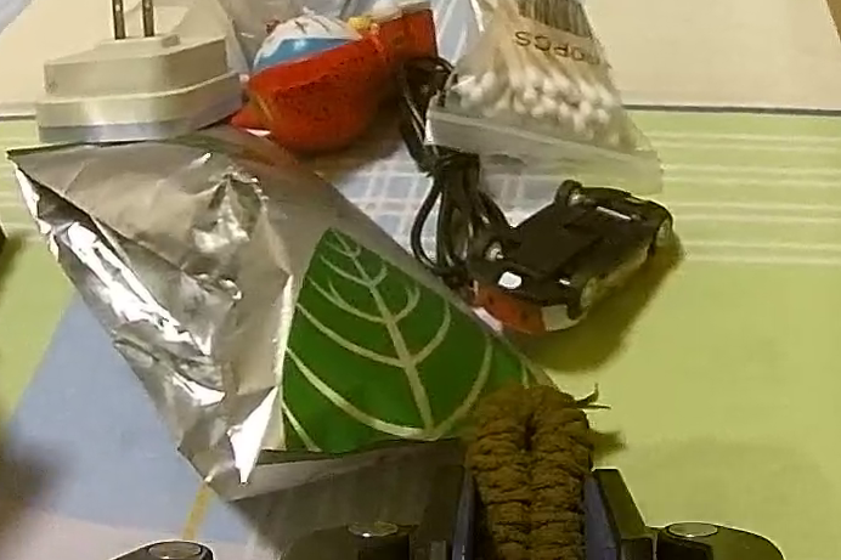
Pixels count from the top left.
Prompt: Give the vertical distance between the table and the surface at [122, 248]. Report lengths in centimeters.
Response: 2.8 cm

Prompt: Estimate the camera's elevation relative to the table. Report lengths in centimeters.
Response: 18.6 cm

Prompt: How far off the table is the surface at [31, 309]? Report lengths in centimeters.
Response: 0.0 cm

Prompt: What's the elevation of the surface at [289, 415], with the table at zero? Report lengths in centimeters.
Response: 4.4 cm

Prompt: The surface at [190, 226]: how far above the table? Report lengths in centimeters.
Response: 3.8 cm

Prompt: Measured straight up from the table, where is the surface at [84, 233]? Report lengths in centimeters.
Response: 2.6 cm

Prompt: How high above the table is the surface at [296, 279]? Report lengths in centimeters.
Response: 4.7 cm

